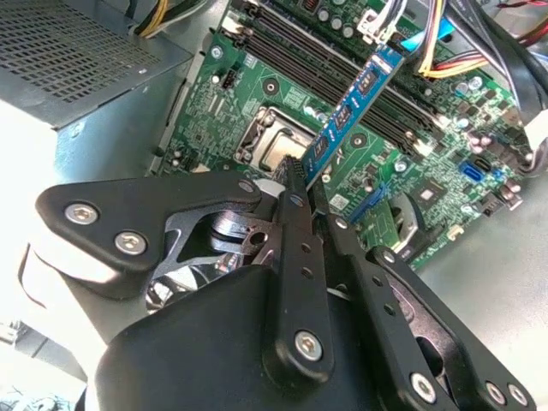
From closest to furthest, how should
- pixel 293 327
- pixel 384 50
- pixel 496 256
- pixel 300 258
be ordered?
pixel 293 327 < pixel 300 258 < pixel 384 50 < pixel 496 256

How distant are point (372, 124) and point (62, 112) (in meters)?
0.191

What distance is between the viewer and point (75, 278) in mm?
72

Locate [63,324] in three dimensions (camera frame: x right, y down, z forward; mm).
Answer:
(-46, 27, 74)

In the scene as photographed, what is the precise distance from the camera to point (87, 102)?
0.140 m

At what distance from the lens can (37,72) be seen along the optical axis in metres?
0.138

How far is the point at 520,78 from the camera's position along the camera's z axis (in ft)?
0.510

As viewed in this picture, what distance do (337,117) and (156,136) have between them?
0.554ft

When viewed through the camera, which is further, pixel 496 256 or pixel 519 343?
pixel 496 256

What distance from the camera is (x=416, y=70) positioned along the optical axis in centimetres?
20.1

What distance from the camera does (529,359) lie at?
7.68 inches

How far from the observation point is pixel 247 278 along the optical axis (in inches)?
3.34

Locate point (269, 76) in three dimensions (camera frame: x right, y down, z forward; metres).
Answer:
(-0.003, -0.089, 0.238)

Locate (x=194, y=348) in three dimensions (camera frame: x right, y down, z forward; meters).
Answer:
(-0.015, 0.027, 0.063)

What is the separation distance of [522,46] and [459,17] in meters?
0.032

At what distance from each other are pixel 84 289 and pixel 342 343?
0.192 feet

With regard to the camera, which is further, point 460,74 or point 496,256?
point 496,256

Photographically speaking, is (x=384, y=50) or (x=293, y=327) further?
(x=384, y=50)

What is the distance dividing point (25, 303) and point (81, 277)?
0.029 m

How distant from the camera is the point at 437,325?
0.099 meters

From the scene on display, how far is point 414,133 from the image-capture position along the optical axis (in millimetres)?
235

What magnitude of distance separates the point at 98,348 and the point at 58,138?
0.289 feet

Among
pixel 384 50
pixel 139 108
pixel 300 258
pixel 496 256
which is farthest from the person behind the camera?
pixel 496 256
